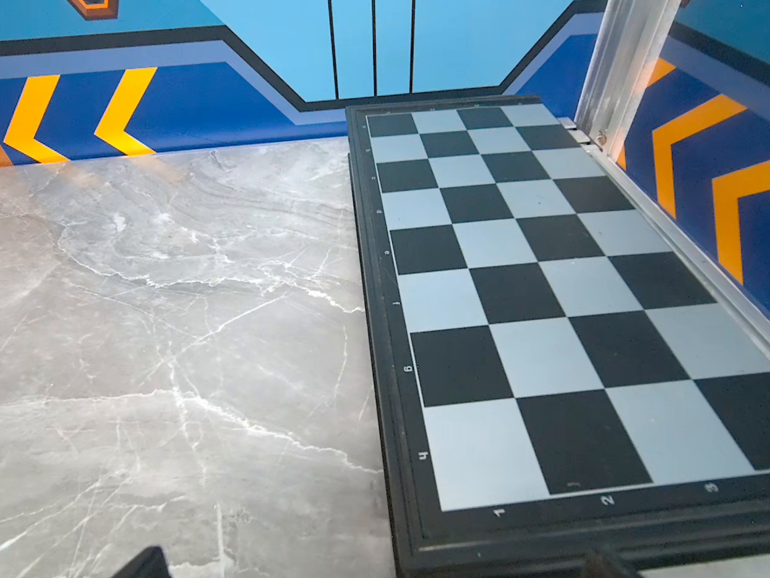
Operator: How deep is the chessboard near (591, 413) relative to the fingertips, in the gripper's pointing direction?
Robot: 64 mm or so.
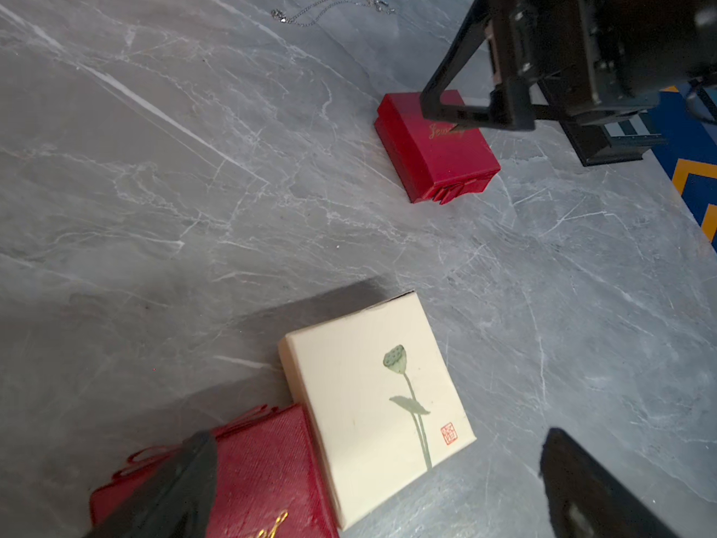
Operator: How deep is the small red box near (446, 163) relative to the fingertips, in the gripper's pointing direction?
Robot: 230 mm or so.
